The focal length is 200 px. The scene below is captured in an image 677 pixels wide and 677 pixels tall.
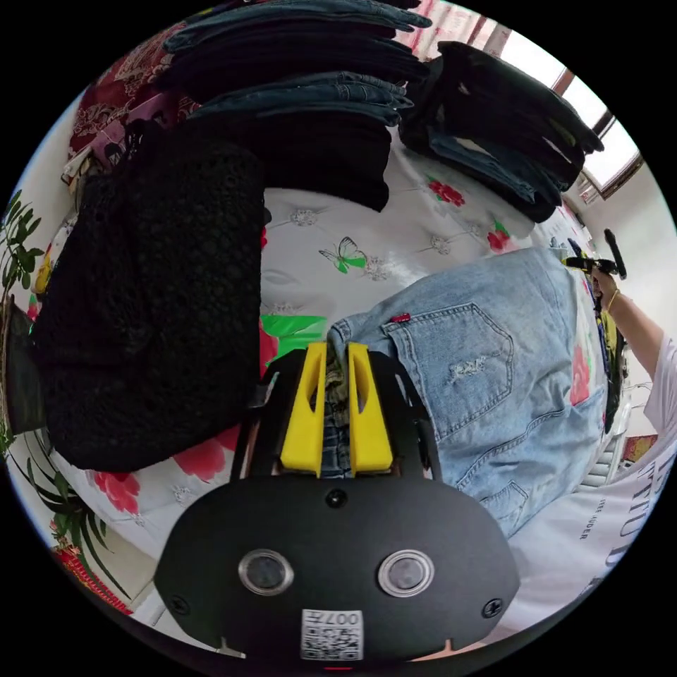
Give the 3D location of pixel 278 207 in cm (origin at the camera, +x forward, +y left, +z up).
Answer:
(21.7, 8.2, 17.9)

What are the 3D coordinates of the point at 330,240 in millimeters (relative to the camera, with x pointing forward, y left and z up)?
(216, 12, 122)

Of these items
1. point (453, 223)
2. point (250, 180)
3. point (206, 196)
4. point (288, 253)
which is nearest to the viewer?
point (206, 196)

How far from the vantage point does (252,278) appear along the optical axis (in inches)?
5.80

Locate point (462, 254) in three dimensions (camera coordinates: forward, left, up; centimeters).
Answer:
(24.7, -18.2, 13.3)

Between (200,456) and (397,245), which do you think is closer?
(200,456)

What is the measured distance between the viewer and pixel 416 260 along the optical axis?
22.9 cm

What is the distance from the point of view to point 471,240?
0.260m

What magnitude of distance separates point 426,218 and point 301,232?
0.632ft

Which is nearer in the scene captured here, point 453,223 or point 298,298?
point 298,298

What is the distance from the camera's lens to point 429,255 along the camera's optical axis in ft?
0.773

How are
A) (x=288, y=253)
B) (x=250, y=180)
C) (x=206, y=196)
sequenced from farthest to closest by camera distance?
(x=288, y=253) → (x=250, y=180) → (x=206, y=196)

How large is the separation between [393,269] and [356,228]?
7.1 centimetres

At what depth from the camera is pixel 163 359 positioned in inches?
3.93

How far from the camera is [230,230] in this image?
12.6 cm

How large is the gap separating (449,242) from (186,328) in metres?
0.332

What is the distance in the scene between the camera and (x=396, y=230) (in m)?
0.236

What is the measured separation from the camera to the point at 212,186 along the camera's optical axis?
4.34 inches

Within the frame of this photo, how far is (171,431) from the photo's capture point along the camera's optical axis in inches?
4.07

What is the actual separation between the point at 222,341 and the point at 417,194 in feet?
1.169

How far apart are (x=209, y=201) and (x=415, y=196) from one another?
11.97 inches

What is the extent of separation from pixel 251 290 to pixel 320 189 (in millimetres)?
196

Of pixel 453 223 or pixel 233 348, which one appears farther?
pixel 453 223
